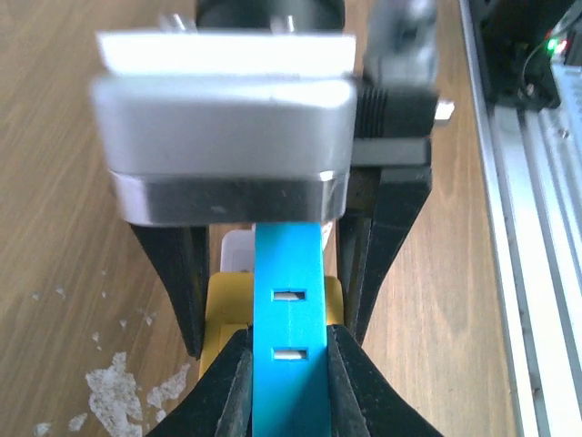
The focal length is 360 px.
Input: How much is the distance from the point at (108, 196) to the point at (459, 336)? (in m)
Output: about 0.274 m
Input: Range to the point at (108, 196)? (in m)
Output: about 0.271 m
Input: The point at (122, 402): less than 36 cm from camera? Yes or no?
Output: yes
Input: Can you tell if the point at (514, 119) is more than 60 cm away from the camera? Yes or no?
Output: no
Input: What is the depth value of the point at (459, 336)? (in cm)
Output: about 24.2 cm
